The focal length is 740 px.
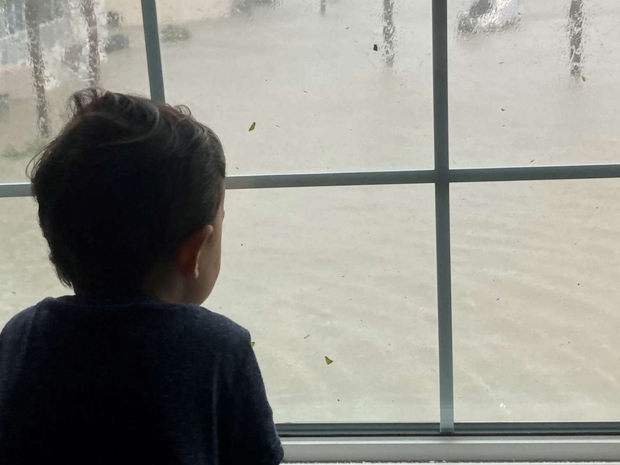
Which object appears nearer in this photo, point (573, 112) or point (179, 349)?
point (179, 349)

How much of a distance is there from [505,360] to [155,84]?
2.62 ft

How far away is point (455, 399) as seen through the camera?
1.40m

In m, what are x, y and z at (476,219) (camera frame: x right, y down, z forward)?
(0.29, -0.02, 1.30)

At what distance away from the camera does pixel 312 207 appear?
1.32 metres

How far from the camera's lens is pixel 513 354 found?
4.48 feet

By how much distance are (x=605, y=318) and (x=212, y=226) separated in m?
0.80

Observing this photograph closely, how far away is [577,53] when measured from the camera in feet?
3.94

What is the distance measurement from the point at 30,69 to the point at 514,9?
82cm

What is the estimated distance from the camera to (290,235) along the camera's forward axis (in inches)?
52.6

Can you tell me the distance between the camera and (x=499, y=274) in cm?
132

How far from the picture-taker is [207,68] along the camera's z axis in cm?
126

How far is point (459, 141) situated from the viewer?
49.6 inches

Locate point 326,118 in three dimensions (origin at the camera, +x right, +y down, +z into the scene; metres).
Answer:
(0.03, -0.19, 1.27)

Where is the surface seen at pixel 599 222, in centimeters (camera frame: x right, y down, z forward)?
(50, -2, 127)

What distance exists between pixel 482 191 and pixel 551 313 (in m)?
0.26

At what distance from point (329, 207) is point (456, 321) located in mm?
312

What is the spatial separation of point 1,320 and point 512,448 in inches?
39.3

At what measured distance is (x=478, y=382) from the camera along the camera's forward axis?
1.39 metres

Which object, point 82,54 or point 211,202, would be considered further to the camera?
point 82,54

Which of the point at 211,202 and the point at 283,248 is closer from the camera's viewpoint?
the point at 211,202
